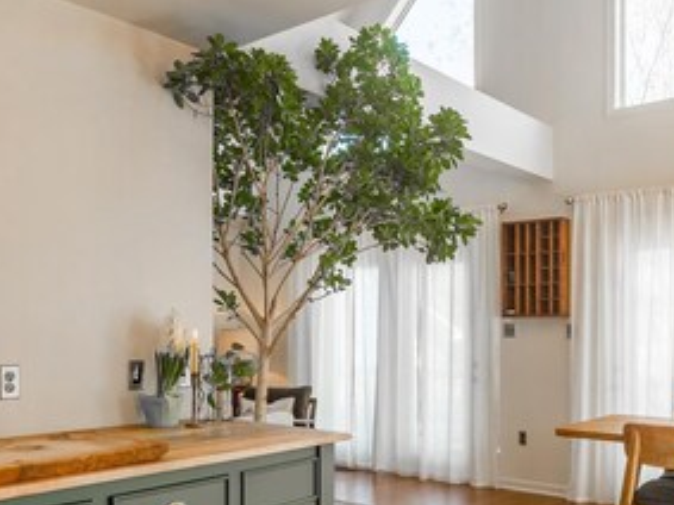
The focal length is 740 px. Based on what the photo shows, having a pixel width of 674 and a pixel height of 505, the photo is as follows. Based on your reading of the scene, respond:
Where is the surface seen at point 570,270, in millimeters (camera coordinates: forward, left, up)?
(5598, -1775, -149)

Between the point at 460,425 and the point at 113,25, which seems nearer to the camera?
the point at 113,25

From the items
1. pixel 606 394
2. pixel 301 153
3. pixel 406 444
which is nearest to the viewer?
pixel 301 153

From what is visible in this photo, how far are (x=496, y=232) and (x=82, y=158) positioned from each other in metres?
4.04

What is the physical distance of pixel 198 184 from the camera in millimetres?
3002

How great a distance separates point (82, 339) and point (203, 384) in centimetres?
49

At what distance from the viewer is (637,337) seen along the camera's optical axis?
17.0ft

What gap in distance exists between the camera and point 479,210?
616 centimetres

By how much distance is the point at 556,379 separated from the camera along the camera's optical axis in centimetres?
563

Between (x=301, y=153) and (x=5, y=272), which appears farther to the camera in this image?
(x=301, y=153)

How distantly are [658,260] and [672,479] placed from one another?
1.89 metres

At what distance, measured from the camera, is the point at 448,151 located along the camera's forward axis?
317 centimetres

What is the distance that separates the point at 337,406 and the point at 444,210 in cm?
416

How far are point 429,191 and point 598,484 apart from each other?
327 centimetres

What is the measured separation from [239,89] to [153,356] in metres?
1.04

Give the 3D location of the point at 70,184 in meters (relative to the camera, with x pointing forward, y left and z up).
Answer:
(2.62, 0.91, 0.22)

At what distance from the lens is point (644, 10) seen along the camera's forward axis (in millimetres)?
5605

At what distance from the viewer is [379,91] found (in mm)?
3031

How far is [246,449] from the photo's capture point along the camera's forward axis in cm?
226

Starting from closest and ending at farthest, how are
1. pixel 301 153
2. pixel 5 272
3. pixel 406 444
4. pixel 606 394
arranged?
1. pixel 5 272
2. pixel 301 153
3. pixel 606 394
4. pixel 406 444

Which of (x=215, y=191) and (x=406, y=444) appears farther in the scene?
(x=406, y=444)

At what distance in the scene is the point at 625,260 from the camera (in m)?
5.29

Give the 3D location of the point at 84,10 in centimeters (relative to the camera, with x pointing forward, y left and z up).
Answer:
(272, 86, 81)
